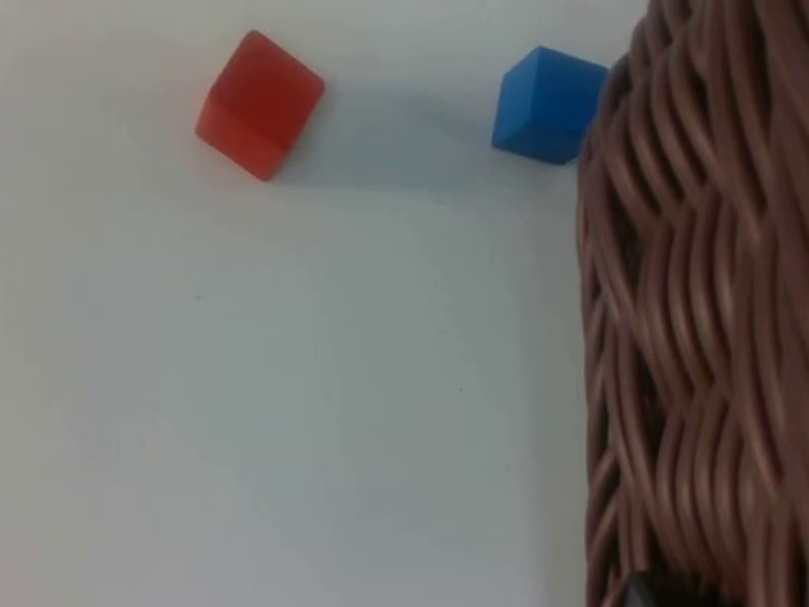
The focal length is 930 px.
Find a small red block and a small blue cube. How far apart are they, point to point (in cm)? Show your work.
Small red block: pixel (260, 103), depth ≈ 29.1 cm
Small blue cube: pixel (548, 103), depth ≈ 32.7 cm
Offset in the image plane ≈ 9.7 cm
Depth offset = 32.7 - 29.1 = 3.6 cm
Total distance = √(offset in the image plane² + depth offset²) = √(9.7² + 3.6²) = 10.3 cm
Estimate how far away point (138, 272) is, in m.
0.301
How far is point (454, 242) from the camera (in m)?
0.341
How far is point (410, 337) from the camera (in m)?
0.329
